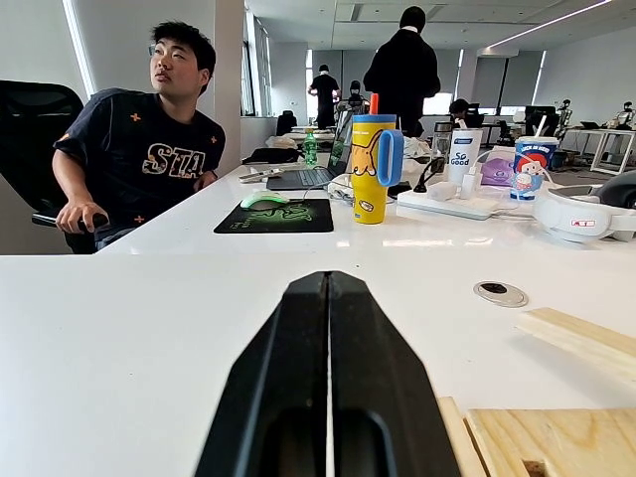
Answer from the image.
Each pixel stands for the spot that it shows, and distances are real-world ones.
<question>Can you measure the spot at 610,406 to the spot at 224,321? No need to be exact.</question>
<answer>From the spot at 610,406 to the spot at 224,321 it is 0.34 meters.</answer>
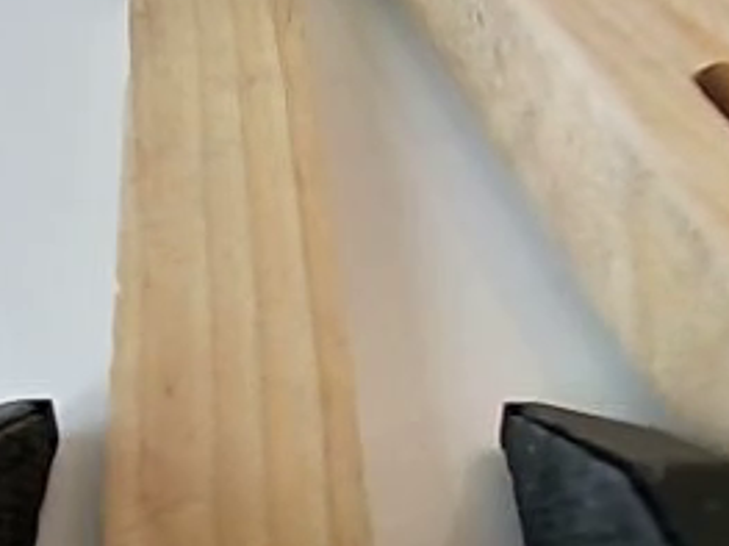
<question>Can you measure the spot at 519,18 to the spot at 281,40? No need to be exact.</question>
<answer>From the spot at 519,18 to the spot at 281,40 it is 0.03 meters.</answer>
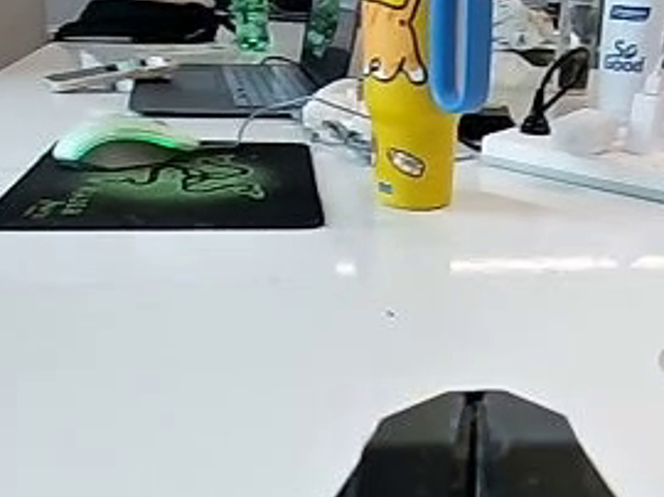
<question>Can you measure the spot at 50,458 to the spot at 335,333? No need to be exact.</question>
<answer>From the spot at 50,458 to the spot at 335,333 it is 0.16 meters.</answer>
